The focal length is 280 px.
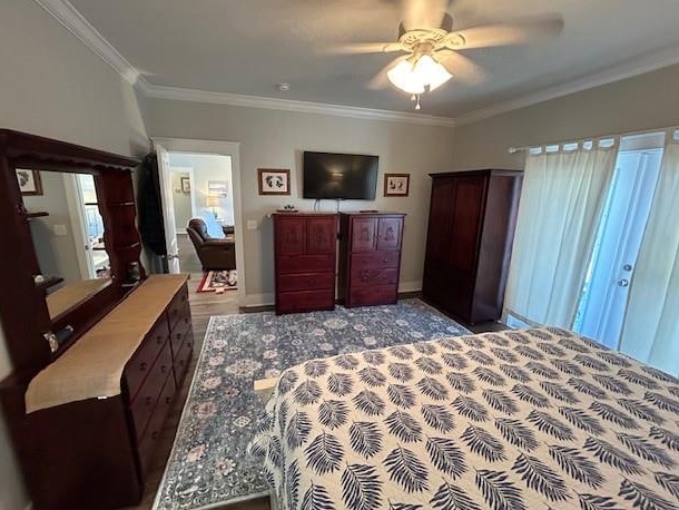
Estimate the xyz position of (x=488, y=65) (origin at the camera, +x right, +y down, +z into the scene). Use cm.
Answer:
(119, -153, 229)

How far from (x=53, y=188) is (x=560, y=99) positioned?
4065 millimetres

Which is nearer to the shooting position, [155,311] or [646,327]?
[155,311]

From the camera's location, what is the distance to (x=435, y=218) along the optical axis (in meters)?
3.94

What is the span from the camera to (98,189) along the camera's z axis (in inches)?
72.8

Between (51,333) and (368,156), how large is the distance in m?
3.48

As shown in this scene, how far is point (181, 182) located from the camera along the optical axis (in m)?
8.28

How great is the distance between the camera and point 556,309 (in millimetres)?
2887

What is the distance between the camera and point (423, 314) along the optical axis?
373 centimetres

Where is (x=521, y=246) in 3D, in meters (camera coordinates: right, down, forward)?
(2.04, -0.10, 3.24)

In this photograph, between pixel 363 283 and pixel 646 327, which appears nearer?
pixel 646 327

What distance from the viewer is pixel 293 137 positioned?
11.6 ft

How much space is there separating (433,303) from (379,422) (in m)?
3.17

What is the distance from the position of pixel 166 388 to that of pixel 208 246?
3454mm

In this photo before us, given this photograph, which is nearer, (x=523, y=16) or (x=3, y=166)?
(x=3, y=166)

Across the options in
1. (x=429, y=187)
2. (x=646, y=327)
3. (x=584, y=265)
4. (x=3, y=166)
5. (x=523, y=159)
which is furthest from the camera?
(x=429, y=187)

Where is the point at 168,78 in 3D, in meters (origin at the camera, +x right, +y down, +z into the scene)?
(-1.66, -1.71, 2.70)

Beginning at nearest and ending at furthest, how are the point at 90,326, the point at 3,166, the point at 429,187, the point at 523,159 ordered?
the point at 3,166, the point at 90,326, the point at 523,159, the point at 429,187

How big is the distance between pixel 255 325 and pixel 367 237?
175 centimetres

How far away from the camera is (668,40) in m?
1.88

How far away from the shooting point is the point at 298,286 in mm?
3562

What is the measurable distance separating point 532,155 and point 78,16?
3.89 metres

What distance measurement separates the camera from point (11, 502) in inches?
47.5
